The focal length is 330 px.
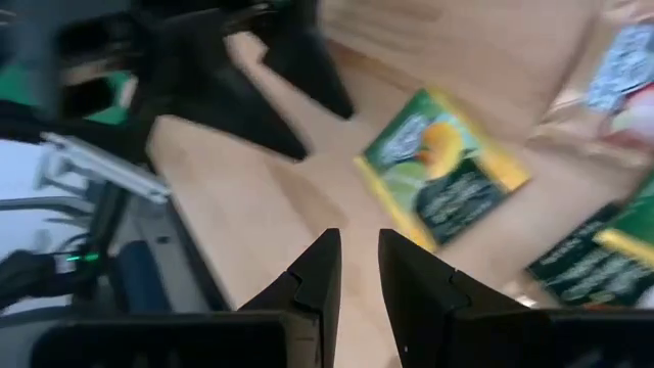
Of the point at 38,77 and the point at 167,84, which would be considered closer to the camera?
the point at 38,77

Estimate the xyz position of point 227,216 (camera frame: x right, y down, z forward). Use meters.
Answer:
(-0.098, 0.029, 0.306)

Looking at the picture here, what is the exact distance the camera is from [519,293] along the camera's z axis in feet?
0.467

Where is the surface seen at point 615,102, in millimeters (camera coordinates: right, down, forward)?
(110, -32, 128)

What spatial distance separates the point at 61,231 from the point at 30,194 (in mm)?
250

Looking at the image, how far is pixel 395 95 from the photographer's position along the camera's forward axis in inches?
7.89

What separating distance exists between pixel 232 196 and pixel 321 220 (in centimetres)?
11.5

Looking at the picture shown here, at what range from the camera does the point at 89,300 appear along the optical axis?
517 millimetres

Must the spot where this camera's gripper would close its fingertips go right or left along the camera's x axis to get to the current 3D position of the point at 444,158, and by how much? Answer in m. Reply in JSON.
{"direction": "right", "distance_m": 0.047}

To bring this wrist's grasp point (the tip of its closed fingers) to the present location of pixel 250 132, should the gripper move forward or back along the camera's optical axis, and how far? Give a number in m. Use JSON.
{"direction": "forward", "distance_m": 0.052}

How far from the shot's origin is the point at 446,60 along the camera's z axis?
0.596 ft

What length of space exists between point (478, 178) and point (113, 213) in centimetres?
50.6

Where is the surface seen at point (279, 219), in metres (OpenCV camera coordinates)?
(-0.042, 0.027, 0.256)

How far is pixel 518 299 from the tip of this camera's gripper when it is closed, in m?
0.083

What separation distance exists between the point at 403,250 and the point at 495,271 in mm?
89

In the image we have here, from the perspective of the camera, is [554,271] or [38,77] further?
[554,271]

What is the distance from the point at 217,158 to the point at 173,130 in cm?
12.6

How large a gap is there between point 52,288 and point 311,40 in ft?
1.792

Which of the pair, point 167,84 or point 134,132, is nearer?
point 167,84

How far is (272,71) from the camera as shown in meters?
0.218

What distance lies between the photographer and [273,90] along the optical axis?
28.4 cm

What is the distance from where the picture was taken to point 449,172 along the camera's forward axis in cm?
16.8

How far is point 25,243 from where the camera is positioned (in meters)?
1.762

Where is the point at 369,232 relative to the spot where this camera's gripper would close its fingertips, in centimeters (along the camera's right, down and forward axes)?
(1.1, 1.0, 9.1)

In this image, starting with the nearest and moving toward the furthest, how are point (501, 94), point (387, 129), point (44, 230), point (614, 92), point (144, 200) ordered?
point (614, 92) < point (501, 94) < point (387, 129) < point (144, 200) < point (44, 230)

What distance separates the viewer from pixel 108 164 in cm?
38.4

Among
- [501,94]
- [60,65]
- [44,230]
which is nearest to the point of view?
[60,65]
